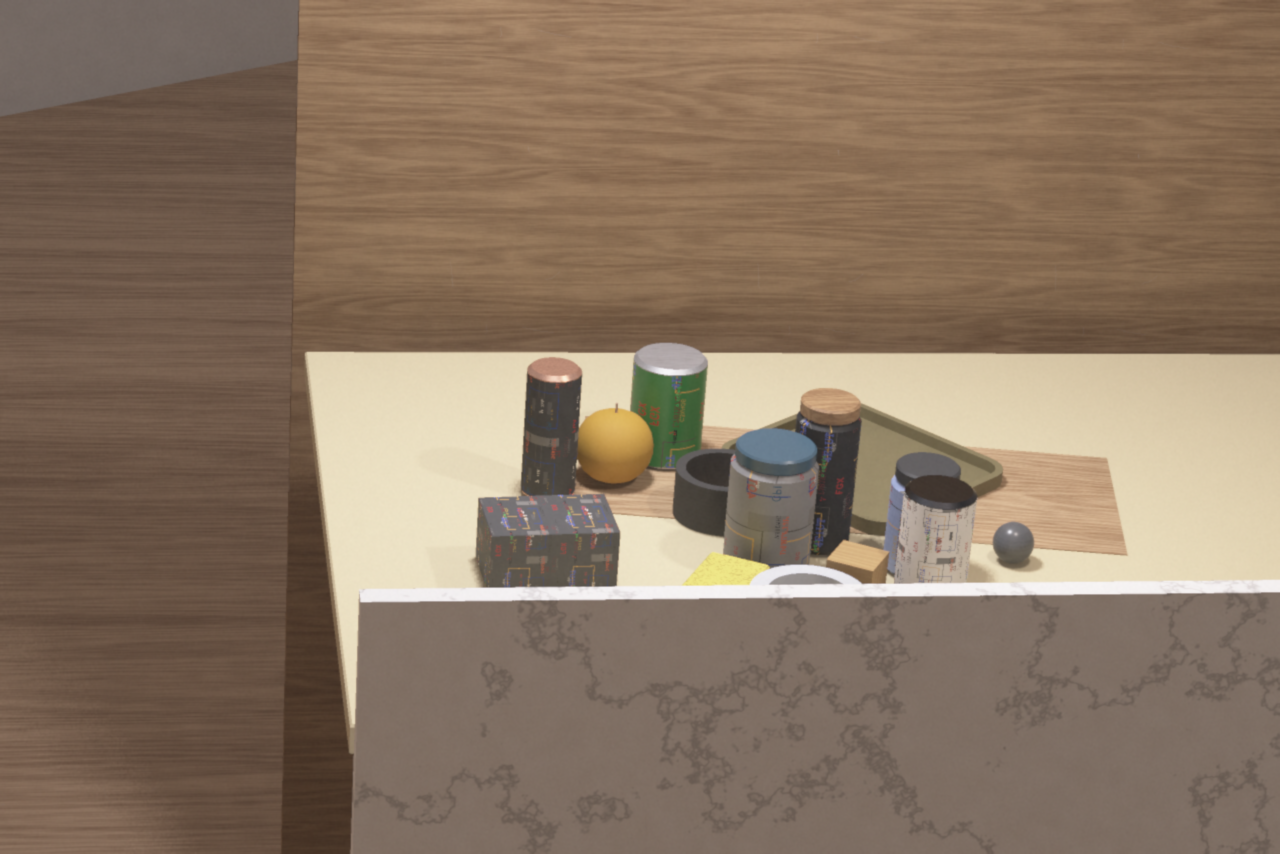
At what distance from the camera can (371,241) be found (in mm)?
3292

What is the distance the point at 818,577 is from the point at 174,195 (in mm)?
3371

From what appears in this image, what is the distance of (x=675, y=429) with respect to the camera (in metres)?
3.029

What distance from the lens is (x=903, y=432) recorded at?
10.361 feet

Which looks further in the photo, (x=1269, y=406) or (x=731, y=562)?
(x=1269, y=406)

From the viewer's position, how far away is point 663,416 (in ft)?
9.917

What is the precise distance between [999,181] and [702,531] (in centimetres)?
66.4

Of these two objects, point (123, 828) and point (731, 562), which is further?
point (123, 828)

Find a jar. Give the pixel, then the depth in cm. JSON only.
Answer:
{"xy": [834, 461], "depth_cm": 285.9}

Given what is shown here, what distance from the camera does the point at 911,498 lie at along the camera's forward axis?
2.761m

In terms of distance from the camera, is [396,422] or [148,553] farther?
[148,553]

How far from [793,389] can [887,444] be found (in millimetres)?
161

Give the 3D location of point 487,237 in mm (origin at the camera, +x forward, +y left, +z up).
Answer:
(3310, 164, 204)

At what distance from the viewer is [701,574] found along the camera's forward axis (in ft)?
9.130

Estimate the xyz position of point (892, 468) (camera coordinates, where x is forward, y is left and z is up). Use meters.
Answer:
(3.085, -0.254, -0.042)

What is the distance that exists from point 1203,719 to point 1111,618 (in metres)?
0.129

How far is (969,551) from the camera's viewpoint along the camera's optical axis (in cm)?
278.7

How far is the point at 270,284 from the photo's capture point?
5.544 metres
